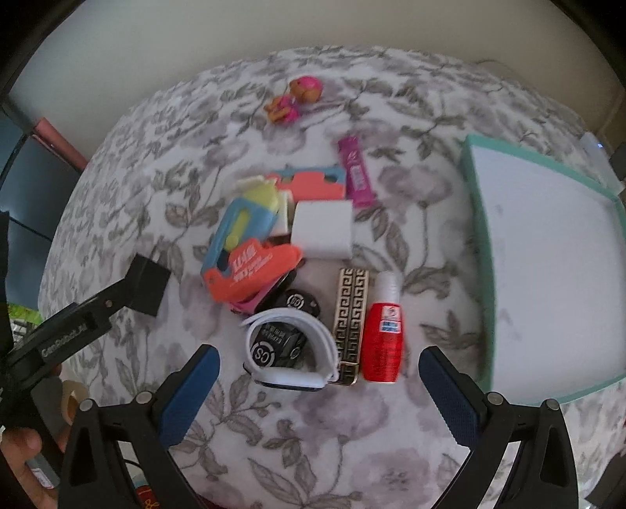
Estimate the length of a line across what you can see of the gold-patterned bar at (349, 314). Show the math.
Physical size ≈ 8.0 cm
Edges: (342, 385), (355, 269)
Apparent size = √((355 - 342)² + (385 - 269)²) = 117 px
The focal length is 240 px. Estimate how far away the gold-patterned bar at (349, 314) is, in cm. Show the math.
Depth = focal length × physical size / apparent size = 240 × 8.0 / 117 = 16.4 cm
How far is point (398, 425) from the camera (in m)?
0.144
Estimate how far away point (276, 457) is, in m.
0.151
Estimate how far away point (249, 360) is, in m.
0.121
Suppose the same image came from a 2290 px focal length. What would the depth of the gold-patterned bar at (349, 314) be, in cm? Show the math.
Depth = focal length × physical size / apparent size = 2290 × 8.0 / 117 = 156.6 cm
